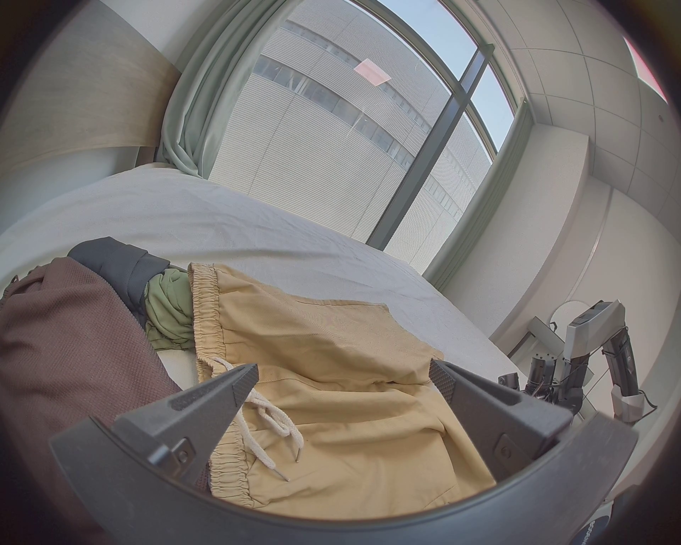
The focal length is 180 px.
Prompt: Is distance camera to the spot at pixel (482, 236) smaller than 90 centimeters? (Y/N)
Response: N.

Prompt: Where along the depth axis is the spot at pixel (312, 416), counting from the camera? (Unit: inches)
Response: 6.4 inches.

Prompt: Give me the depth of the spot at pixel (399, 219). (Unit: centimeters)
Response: 139.7 centimeters.

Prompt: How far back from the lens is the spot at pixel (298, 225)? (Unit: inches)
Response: 34.0 inches.

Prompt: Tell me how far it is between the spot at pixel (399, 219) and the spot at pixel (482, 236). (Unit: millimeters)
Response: 1178 millimeters.

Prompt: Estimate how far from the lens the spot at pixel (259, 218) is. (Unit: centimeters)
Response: 65.9 centimeters.

